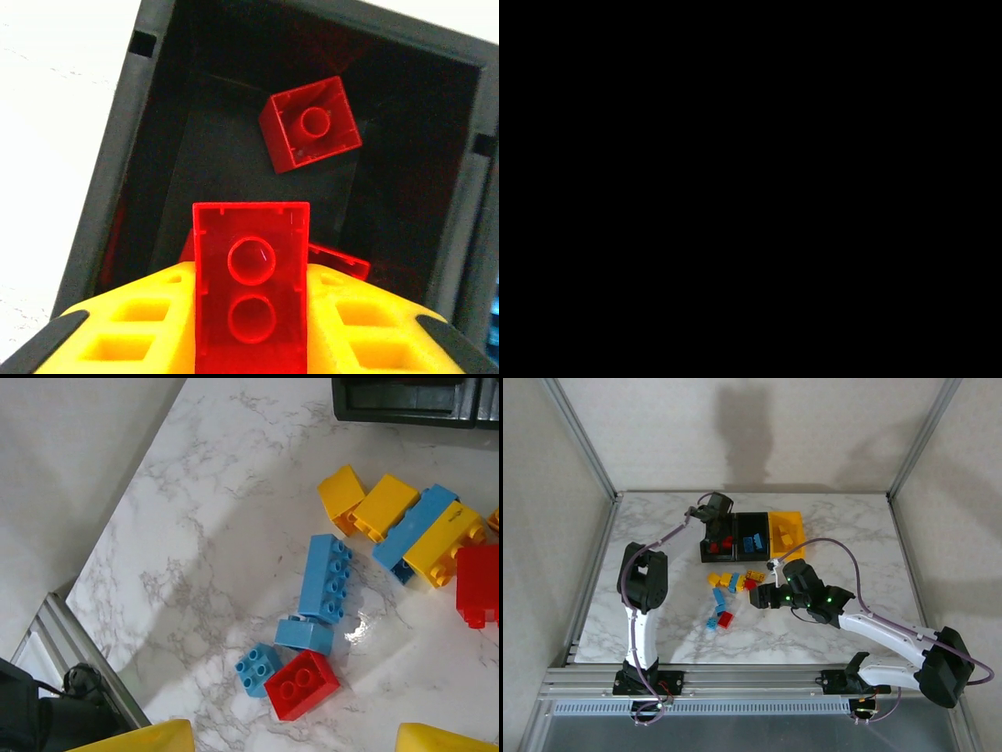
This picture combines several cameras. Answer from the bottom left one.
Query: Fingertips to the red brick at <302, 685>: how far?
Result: 17.0 cm
